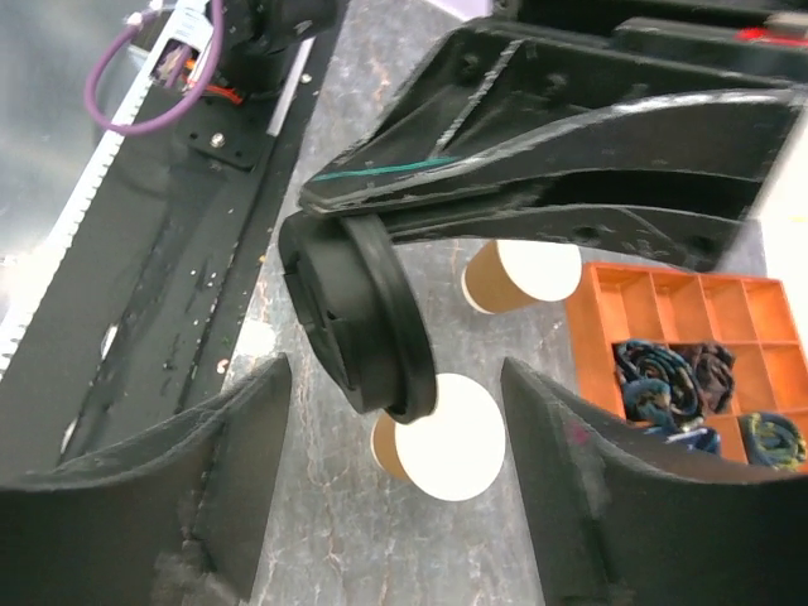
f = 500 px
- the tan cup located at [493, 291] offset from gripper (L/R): right by 8.9 centimetres
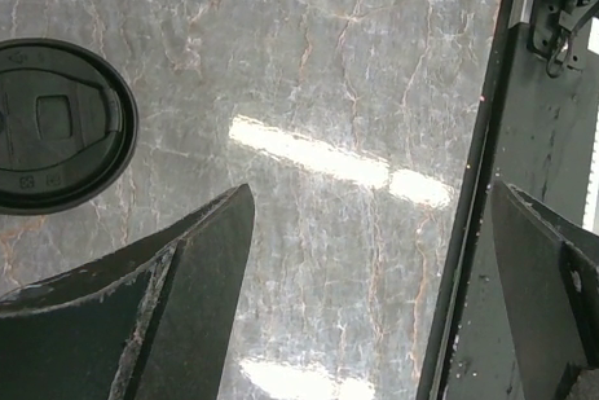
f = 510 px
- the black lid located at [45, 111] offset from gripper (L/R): left by 15.5 centimetres
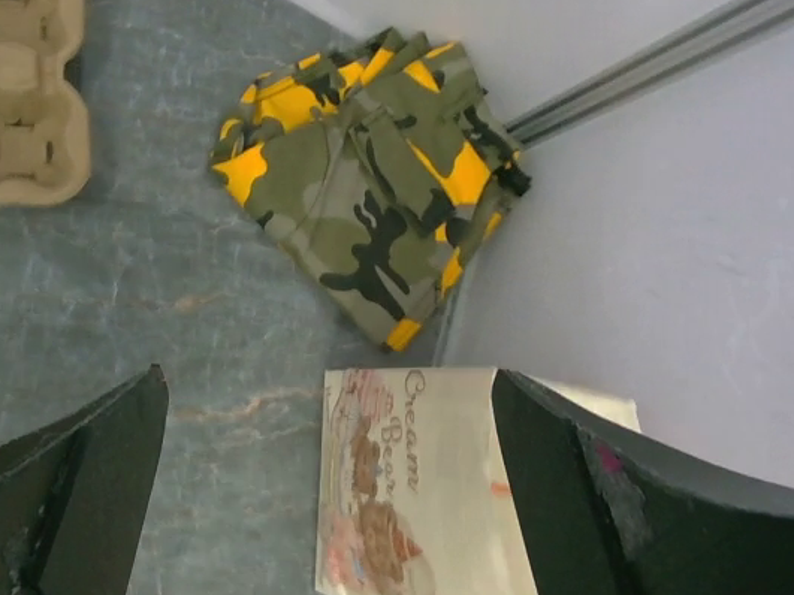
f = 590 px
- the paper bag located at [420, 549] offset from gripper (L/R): right by 5.9 centimetres
